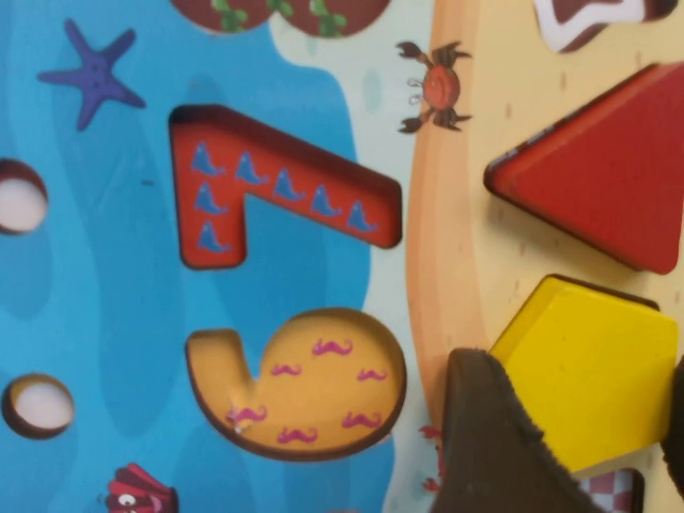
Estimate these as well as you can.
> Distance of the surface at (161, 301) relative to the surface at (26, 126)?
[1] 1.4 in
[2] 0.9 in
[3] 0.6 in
1
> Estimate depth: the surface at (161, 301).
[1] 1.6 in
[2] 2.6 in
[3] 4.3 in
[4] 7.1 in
3
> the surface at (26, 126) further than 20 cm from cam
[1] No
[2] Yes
1
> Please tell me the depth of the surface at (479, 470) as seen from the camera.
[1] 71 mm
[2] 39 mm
1
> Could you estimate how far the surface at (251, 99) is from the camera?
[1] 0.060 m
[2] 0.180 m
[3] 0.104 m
3
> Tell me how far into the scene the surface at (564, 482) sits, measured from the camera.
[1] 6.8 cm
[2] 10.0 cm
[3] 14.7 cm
1
